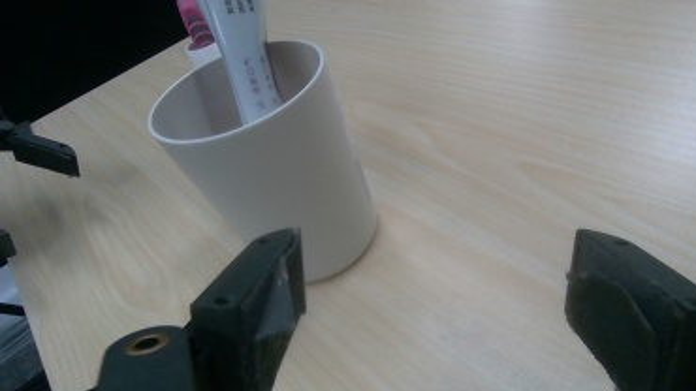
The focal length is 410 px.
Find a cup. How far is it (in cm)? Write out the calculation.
Position in the image: (273, 170)
Edges: (201, 190), (348, 141)
Size in pixels = sqrt((348 - 201)^2 + (190 - 141)^2) = 155 px
Actual size: about 6.4 cm
Depth = focal length * actual size / size in pixels = 410 * 6.4 / 155 = 16.9 cm
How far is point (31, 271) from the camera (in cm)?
28.4
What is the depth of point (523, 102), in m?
0.278
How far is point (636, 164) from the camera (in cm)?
21.8
